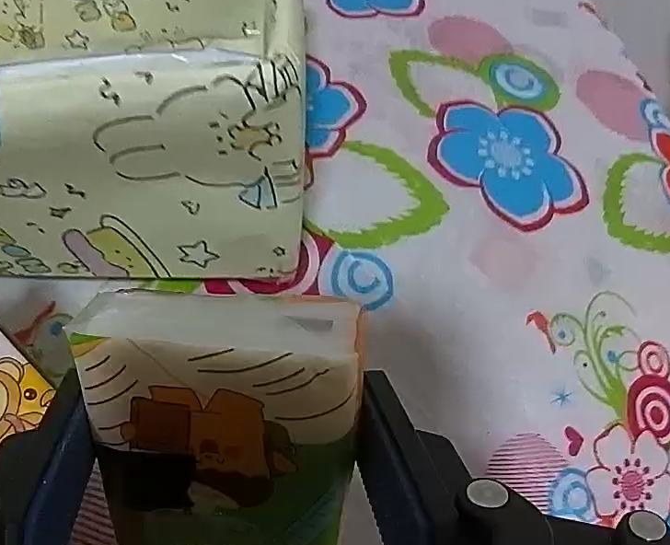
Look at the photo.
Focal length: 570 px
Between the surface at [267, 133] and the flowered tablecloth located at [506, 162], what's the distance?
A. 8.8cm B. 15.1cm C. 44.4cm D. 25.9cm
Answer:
B
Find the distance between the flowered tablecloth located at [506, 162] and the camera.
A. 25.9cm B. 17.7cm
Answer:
A
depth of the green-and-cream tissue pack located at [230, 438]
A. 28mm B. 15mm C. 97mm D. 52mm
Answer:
C
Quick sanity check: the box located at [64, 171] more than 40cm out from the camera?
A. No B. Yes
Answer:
A
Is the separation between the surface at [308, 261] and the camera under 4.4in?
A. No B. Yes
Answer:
A
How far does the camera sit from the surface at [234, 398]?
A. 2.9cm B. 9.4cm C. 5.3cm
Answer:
B
